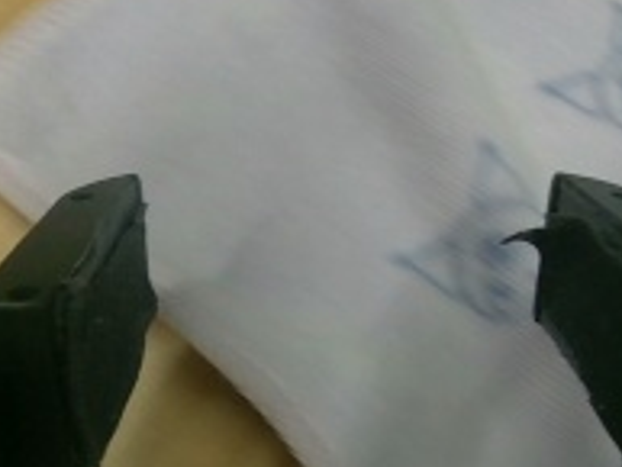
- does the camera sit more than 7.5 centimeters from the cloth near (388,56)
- Yes.
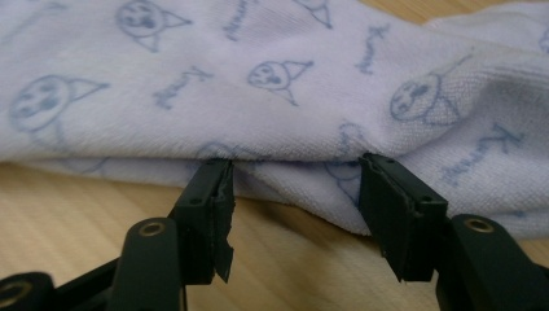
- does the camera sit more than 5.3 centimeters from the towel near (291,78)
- Yes.
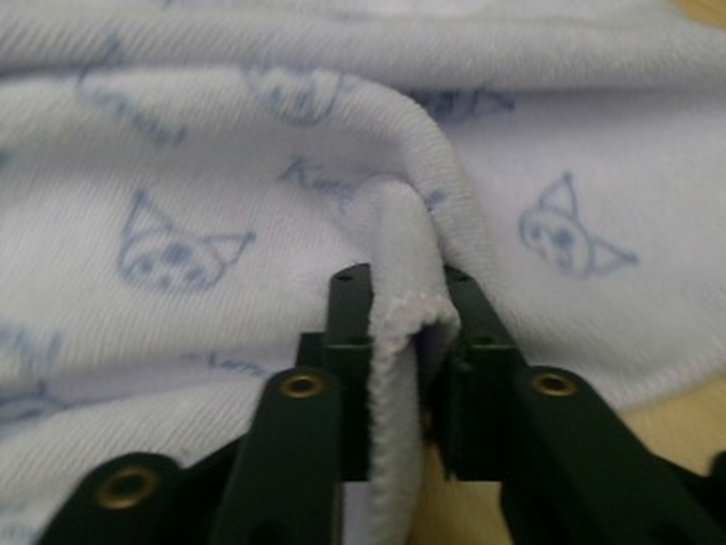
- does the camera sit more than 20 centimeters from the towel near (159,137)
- No.
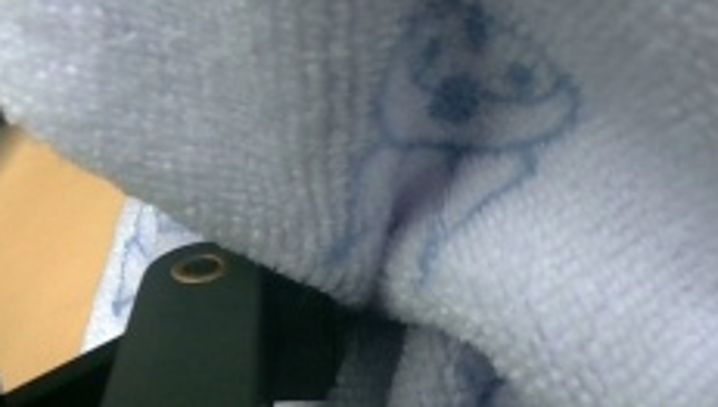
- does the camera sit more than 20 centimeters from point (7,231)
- Yes.
